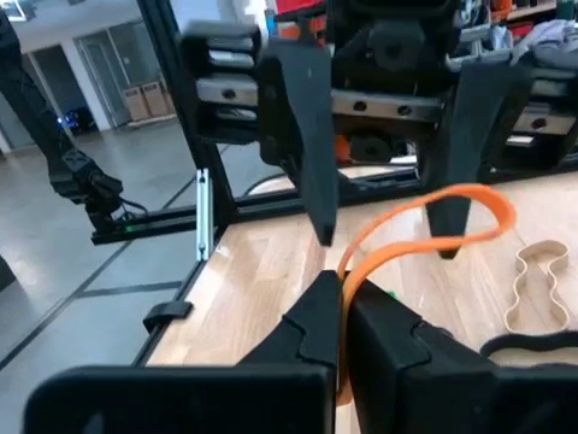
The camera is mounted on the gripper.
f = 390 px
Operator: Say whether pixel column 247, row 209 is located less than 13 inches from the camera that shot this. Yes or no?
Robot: No.
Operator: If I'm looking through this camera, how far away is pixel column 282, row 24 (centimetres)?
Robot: 252.9 centimetres.
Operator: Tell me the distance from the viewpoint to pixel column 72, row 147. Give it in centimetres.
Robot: 68.7 centimetres.
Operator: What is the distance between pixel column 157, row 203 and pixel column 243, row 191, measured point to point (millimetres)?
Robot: 2628 millimetres.
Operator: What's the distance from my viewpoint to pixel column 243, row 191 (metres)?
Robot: 0.799 metres.
